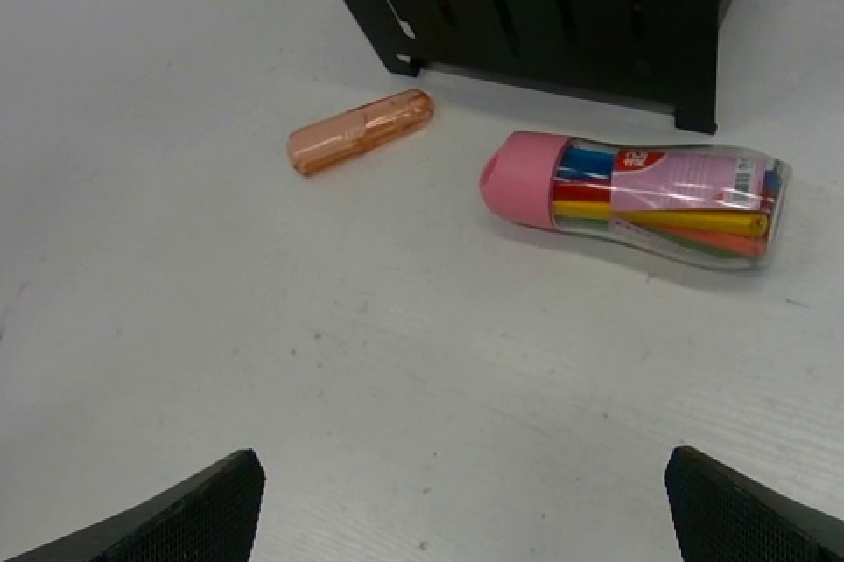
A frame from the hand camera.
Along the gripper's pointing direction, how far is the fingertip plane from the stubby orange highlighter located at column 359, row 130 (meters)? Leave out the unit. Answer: 0.255
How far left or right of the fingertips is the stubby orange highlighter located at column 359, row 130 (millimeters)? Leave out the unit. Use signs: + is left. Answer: 59
